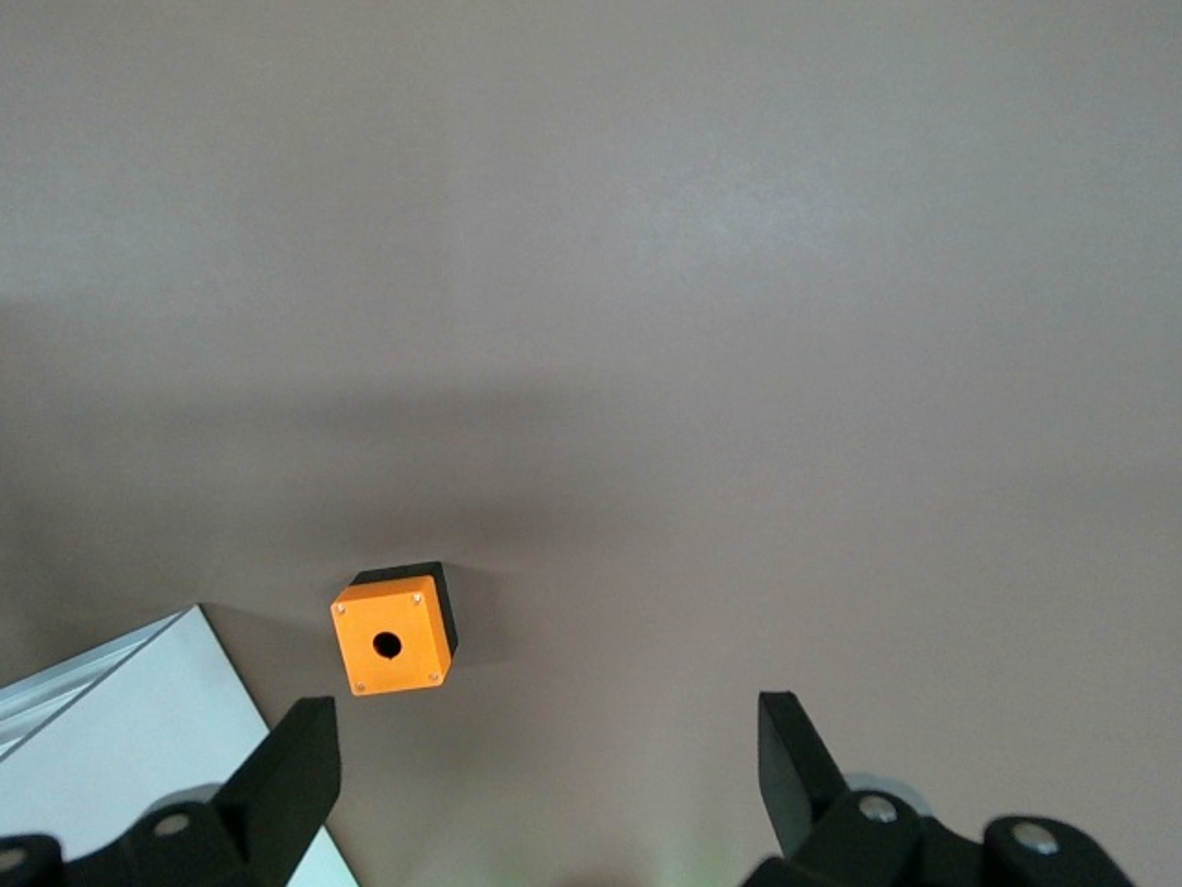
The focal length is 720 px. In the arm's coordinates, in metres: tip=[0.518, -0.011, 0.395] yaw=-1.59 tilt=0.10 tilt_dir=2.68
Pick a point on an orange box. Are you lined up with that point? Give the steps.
Orange box: at (392, 618)
Where the gripper would land: (597, 418)
Offset right in the image ~ -0.152 m
Offset up in the image ~ -0.140 m
Image right, in the arm's axes = (cos(yaw), sin(yaw)) = (cos(-1.59), sin(-1.59)) = (-0.019, -1.000)
Image up, in the arm's axes = (-sin(yaw), cos(yaw)) = (1.000, -0.019)
Move = offset right * image right + offset up * image up = -0.152 * (-0.019, -1.000) + (-0.140) * (1.000, -0.019) = (-0.137, 0.155) m
Target = tip + move = (0.518, -0.011) + (-0.137, 0.155) = (0.381, 0.144) m
Length of the move = sqrt((-0.137)**2 + 0.155**2) = 0.207 m
Lined up (within 0.02 m)? 0.207 >= 0.02, so no
